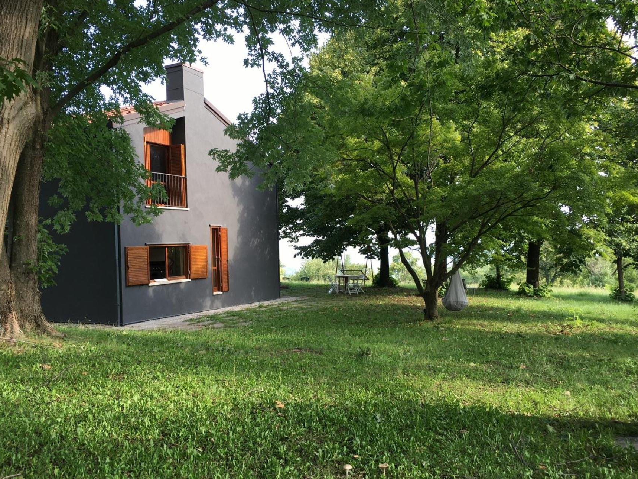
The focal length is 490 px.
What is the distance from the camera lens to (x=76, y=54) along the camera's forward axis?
326 inches

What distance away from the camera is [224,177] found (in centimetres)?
1624

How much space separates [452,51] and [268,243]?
12.6 meters

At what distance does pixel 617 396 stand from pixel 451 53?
428 cm

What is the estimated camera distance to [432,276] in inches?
463

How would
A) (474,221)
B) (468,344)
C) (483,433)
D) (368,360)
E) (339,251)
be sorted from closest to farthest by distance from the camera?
(483,433), (368,360), (468,344), (474,221), (339,251)

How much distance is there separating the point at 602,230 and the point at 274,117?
14147mm

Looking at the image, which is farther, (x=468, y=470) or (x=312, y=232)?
(x=312, y=232)

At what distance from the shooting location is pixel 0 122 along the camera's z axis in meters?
2.39

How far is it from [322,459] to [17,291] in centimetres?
603

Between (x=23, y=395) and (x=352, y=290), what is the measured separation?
17.1 m

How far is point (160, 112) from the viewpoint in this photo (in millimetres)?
11631

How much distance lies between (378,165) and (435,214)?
6.00 feet

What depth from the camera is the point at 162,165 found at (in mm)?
14406

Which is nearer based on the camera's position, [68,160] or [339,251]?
[68,160]

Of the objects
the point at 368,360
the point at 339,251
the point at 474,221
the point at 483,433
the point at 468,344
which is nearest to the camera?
the point at 483,433

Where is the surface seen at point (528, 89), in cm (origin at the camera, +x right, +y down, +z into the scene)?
(260, -186, 618)

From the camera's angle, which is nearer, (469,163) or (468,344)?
(468,344)

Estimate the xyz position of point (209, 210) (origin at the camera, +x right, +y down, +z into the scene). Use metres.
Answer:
(-3.50, -0.93, 15.45)

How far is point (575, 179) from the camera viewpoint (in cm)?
978

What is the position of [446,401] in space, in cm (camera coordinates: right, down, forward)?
(132, 167, 512)

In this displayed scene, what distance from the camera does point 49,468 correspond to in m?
3.15

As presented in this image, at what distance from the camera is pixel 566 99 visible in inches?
248
